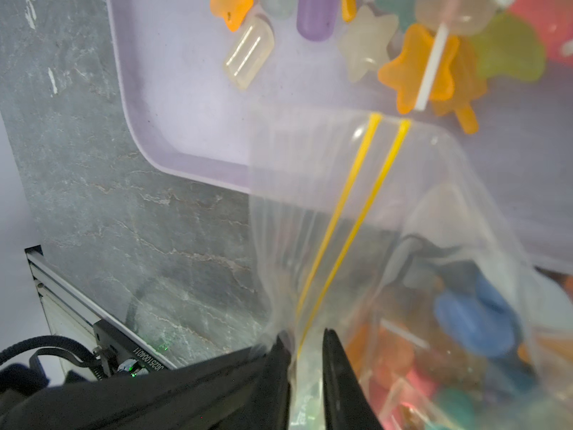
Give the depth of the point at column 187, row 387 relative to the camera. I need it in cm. about 9.0 cm
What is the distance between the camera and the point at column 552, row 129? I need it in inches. about 2.5 in
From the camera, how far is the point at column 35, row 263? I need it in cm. about 40.7 cm
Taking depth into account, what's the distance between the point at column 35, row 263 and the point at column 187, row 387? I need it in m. about 0.476 m
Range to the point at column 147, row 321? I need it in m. about 0.244 m
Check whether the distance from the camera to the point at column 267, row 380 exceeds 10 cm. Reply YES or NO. NO
